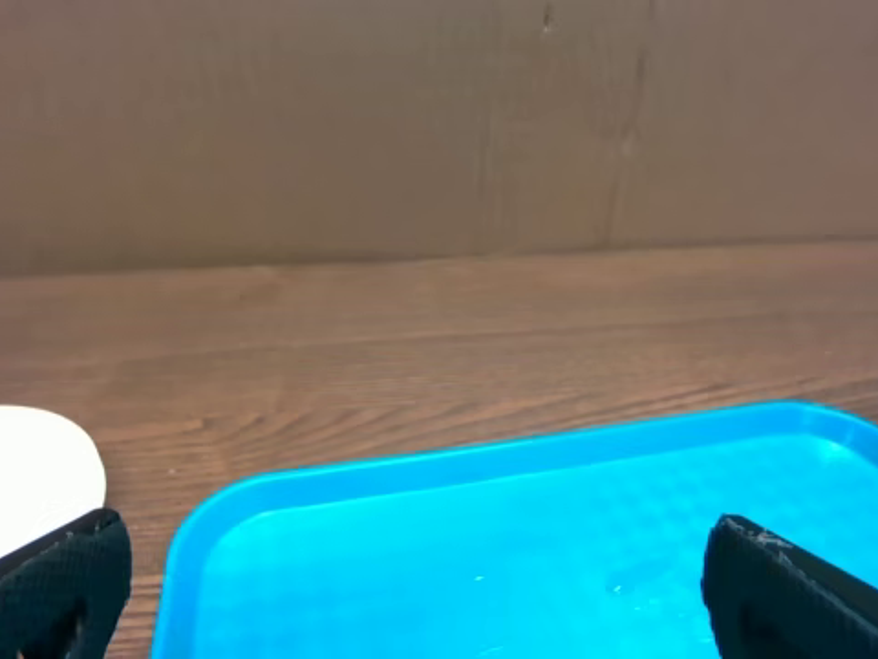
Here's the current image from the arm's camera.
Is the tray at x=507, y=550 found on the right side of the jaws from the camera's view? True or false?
true
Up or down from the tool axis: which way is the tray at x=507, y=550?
down
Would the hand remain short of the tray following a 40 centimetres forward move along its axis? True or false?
false
